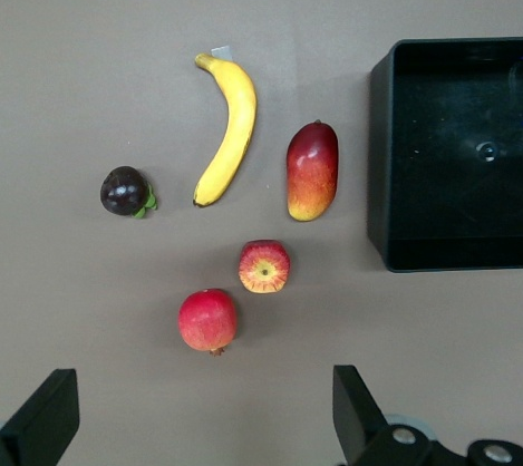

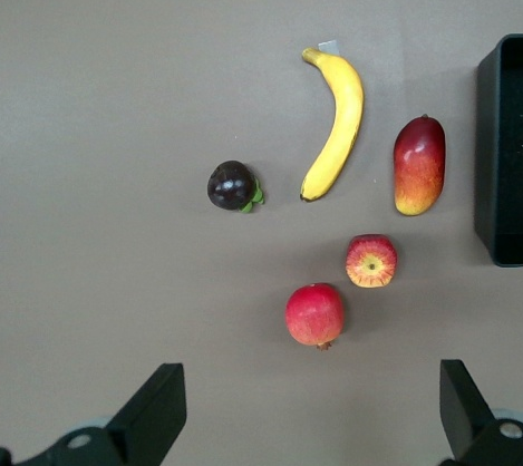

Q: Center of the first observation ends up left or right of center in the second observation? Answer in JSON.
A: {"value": "right"}
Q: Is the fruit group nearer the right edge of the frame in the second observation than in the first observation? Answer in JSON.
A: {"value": "yes"}
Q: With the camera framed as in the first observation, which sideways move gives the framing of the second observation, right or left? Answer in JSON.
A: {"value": "left"}
